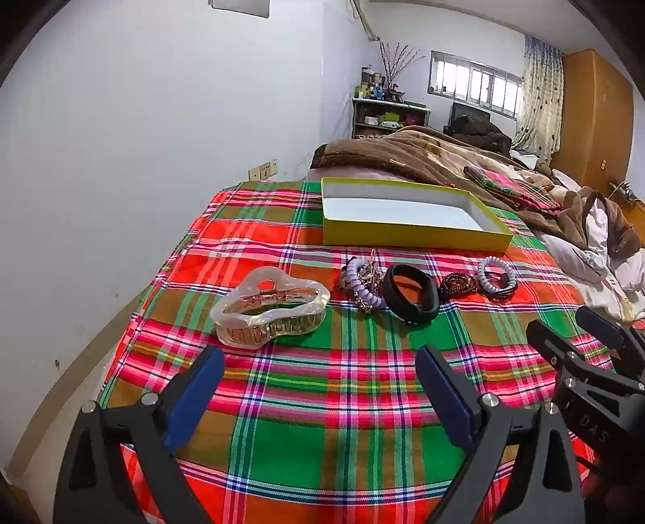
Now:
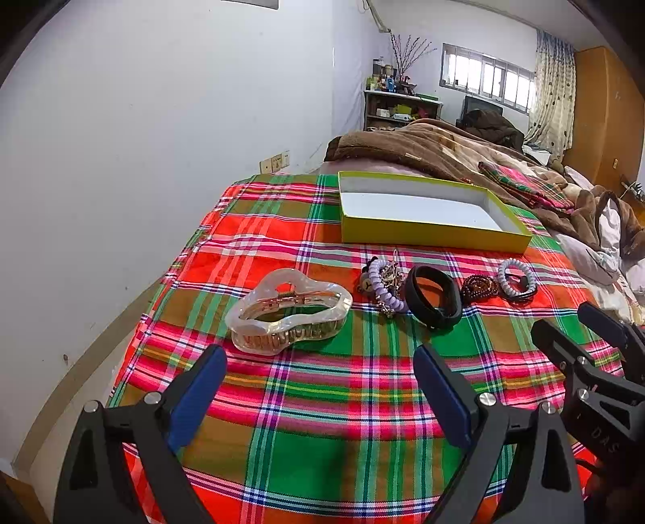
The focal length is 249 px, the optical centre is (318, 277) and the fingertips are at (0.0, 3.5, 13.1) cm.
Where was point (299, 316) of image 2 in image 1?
[278, 310]
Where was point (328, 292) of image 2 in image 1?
[307, 289]
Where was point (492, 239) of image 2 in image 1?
[472, 238]
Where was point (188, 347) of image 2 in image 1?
[176, 342]
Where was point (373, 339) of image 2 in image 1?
[351, 334]
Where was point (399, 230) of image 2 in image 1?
[379, 232]
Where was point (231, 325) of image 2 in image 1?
[216, 320]
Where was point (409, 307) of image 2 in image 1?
[386, 303]
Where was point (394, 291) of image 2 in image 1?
[372, 288]
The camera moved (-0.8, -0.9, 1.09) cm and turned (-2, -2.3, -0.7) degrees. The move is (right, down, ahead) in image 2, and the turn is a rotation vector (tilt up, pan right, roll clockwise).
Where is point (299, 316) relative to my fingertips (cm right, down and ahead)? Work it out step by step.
Same point in image 1: (278, 310)
Lens distortion: small
Corrected for the turn = (278, 310) rotated by (2, 2.3, 0.7) degrees = (288, 301)
Disparity in y = 301 - 316 = -15 px
Pixels from centre = 301 - 277 = 24 px
Depth = (focal length * move down - pixels from centre * move ahead) / disparity = (249 * (-0.9) - 24 * 1.09) / (-15) = (-224.1 - 26.16) / (-15) = -250.26 / (-15) = 16.7 cm
Right of the camera = (x - centre x) * depth / focal length = (299 - 318) * 16.7 / 249 = -1.3 cm
Down from the camera = (y - centre y) * depth / focal length = (316 - 277) * 16.7 / 249 = 2.6 cm
From the fingertips = (right, down, depth) - fingertips = (-1.3, 2.6, 16.7) - (0.0, 3.5, 13.1) = (-1.3, -0.9, 3.6) cm
Is that point where the fingertips would close? no
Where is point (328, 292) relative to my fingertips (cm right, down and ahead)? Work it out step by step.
Same point in image 1: (307, 289)
Lens distortion: small
Corrected for the turn = (307, 289) rotated by (2, 2.3, 0.7) degrees = (317, 280)
Disparity in y = 280 - 292 = -12 px
Pixels from centre = 280 - 277 = 3 px
Depth = (focal length * move down - pixels from centre * move ahead) / disparity = (249 * (-0.9) - 3 * 1.09) / (-12) = (-224.1 - 3.27) / (-12) = -227.37 / (-12) = 18.9 cm
Right of the camera = (x - centre x) * depth / focal length = (328 - 318) * 18.9 / 249 = 0.8 cm
Down from the camera = (y - centre y) * depth / focal length = (292 - 277) * 18.9 / 249 = 1.1 cm
From the fingertips = (right, down, depth) - fingertips = (0.8, 1.1, 18.9) - (0.0, 3.5, 13.1) = (0.8, -2.4, 5.8) cm
Is that point where the fingertips would close? no
